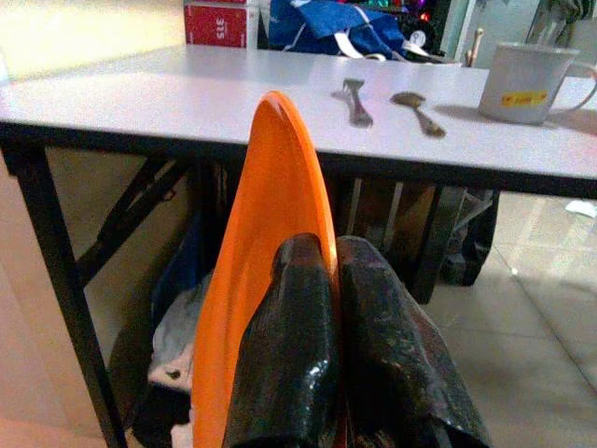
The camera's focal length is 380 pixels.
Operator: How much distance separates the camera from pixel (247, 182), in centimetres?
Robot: 20.3
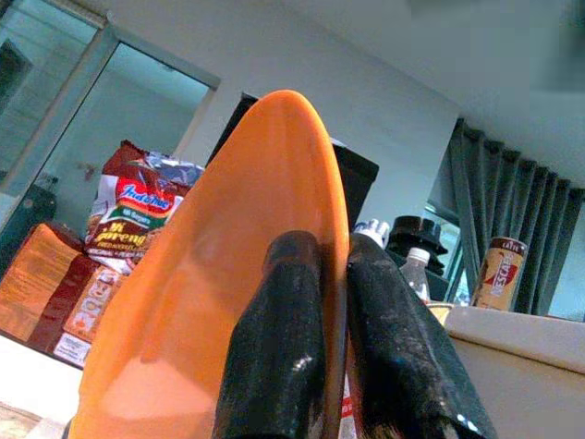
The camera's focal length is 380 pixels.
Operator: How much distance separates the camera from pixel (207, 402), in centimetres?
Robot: 15.4
